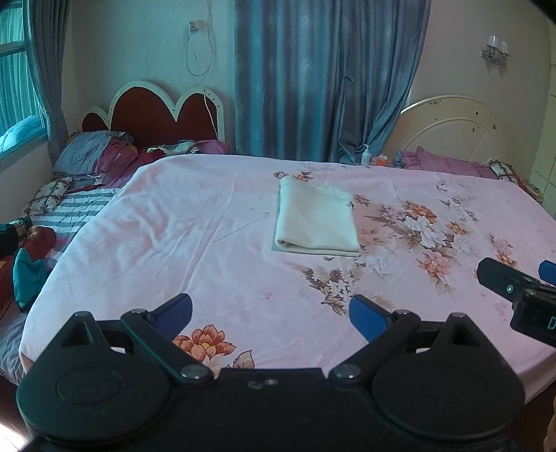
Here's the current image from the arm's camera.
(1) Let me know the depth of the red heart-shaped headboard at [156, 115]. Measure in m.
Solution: Approx. 1.77 m
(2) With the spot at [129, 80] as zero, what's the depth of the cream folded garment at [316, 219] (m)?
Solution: Approx. -1.04 m
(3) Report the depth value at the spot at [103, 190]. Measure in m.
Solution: Approx. 1.40 m
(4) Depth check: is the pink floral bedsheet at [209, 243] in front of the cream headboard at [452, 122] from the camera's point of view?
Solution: Yep
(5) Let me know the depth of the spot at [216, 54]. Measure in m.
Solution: Approx. 1.54 m
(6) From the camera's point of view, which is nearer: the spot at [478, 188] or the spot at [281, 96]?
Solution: The spot at [478, 188]
